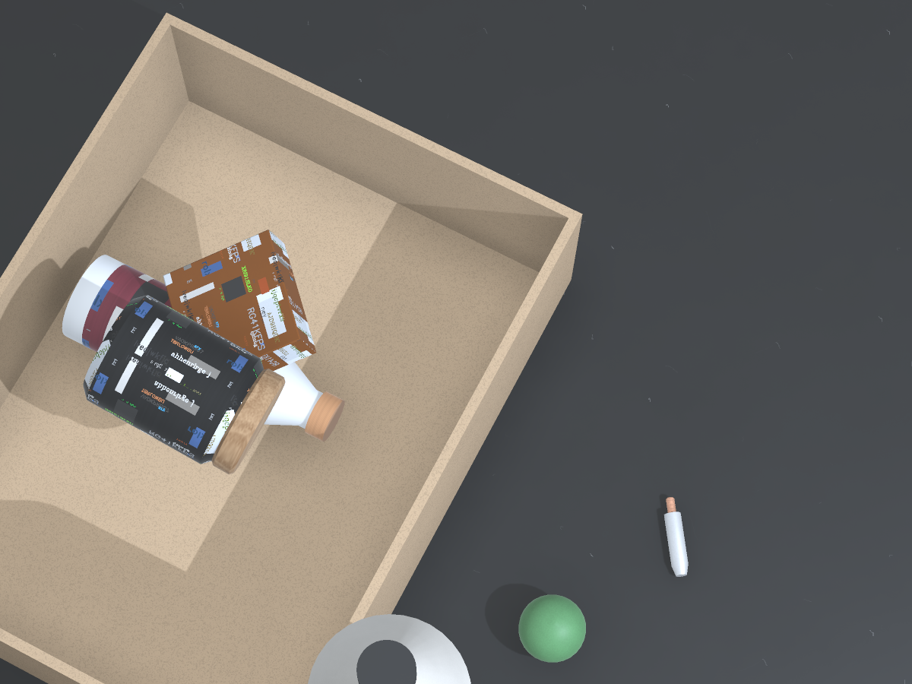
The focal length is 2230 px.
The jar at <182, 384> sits 1.3 m from the camera.
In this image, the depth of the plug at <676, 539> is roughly 1.4 m.
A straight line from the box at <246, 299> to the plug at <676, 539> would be 0.3 m long.
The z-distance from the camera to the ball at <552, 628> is 1.4 m.
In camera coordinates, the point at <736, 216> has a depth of 1.5 m.
